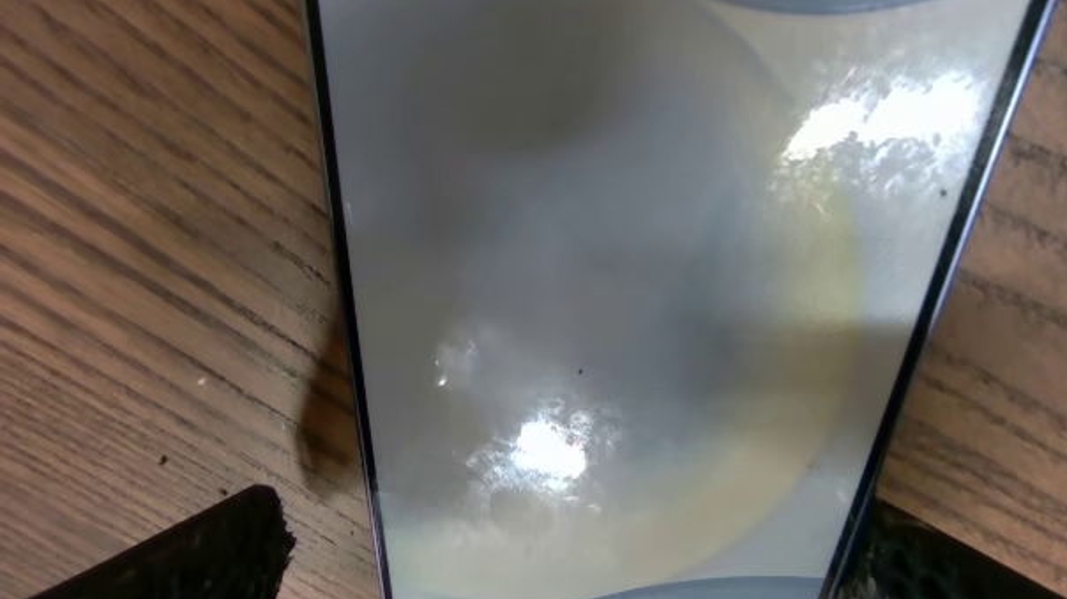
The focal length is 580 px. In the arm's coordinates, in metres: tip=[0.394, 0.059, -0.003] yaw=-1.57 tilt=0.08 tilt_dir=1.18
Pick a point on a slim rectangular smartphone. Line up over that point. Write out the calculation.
Slim rectangular smartphone: pixel (658, 182)
Going straight down, the gripper lands at: (563, 506)
Error right in the image ≈ 0.012 m
Error up in the image ≈ 0.055 m
Image right, in the arm's axes = (cos(yaw), sin(yaw)) = (cos(-1.57), sin(-1.57)) = (0.001, -1.000)
Image up, in the arm's axes = (-sin(yaw), cos(yaw)) = (1.000, 0.001)
Move = error right · image right + error up · image up = 0.012 · (0.001, -1.000) + 0.055 · (1.000, 0.001) = (0.055, -0.012) m
New position = tip + move = (0.394, 0.059) + (0.055, -0.012) = (0.449, 0.047) m
Distance to move = √(0.055² + (-0.012)²) = 0.056 m
Already lined up (within 0.02 m)? 0.056 ≥ 0.02, so no
